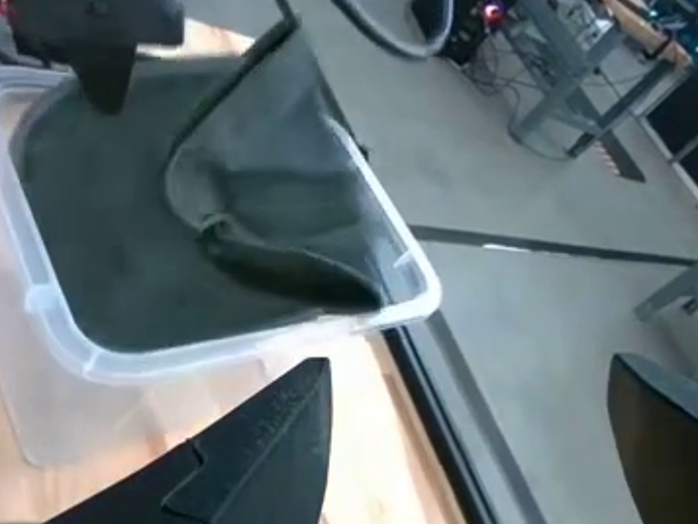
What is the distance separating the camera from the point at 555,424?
7.114 feet

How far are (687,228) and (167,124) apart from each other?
479.3 cm

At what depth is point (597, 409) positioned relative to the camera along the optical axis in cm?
237.0

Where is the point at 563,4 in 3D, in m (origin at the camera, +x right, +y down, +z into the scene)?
(1.182, -1.411, 3.417)

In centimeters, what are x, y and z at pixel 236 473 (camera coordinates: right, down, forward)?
(-1.2, 2.2, 6.8)

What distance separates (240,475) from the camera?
68 millimetres

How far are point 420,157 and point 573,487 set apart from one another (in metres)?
1.53

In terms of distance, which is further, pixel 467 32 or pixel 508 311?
pixel 467 32

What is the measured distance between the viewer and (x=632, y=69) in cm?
384.5

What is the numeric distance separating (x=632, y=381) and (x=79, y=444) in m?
0.39

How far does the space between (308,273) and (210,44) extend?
48.6 centimetres

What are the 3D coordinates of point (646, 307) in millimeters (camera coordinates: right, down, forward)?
(1538, 232, 3137)

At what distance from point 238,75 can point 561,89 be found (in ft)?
10.98

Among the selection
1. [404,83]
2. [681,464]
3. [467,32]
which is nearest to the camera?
[681,464]

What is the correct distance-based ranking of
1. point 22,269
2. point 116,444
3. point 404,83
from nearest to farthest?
point 22,269 → point 116,444 → point 404,83

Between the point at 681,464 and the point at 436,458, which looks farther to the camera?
the point at 436,458

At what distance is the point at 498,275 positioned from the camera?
2583 mm

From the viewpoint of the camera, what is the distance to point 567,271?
2947 millimetres

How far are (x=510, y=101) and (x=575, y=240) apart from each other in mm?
1038

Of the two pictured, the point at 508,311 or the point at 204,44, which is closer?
the point at 204,44

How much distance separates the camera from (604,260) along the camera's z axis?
3.27 meters

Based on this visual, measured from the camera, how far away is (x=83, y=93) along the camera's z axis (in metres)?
0.36

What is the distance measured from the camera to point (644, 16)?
3166mm
